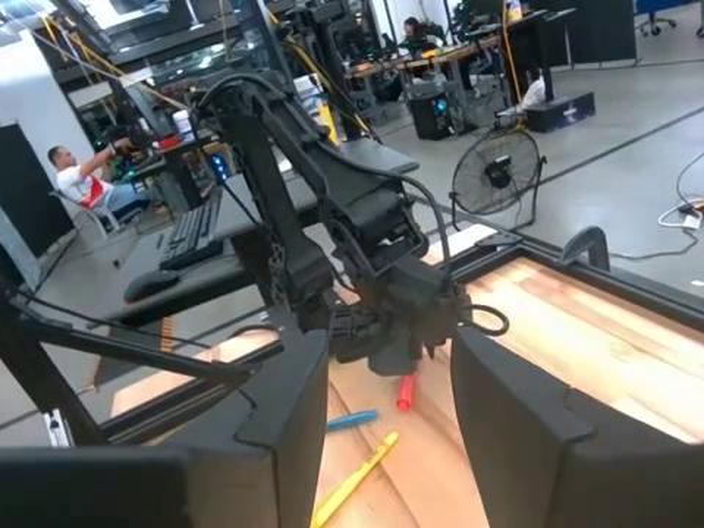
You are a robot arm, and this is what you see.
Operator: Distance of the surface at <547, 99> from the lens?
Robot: Maybe 178.2 inches.
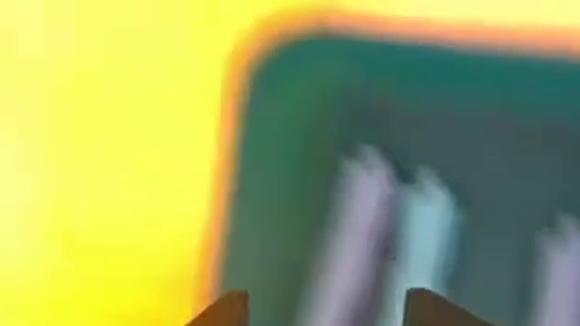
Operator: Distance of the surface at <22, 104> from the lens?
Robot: Maybe 10.4 inches.
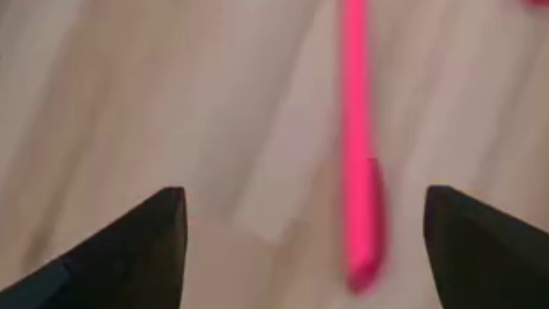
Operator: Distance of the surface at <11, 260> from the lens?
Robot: Maybe 8.8 inches.
